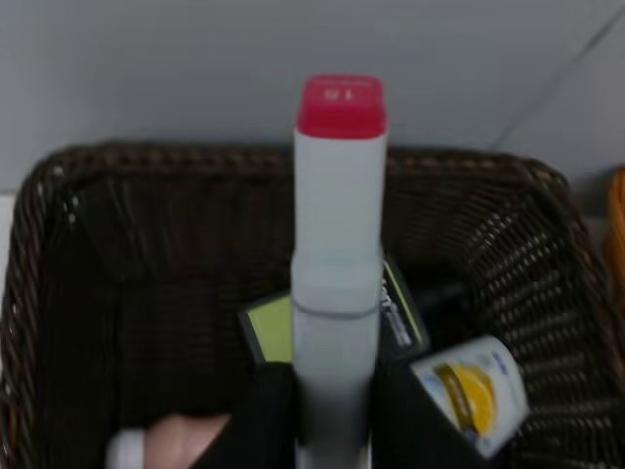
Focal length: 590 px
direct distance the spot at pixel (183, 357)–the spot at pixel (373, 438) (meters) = 0.266
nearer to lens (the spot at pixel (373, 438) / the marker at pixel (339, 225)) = marker at pixel (339, 225)
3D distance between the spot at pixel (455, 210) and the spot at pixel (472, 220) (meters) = 0.018
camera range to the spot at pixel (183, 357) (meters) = 0.363
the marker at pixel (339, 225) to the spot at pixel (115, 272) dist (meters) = 0.301
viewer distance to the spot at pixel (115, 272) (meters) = 0.364
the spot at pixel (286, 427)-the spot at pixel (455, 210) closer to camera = spot at pixel (286, 427)
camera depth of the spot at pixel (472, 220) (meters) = 0.384
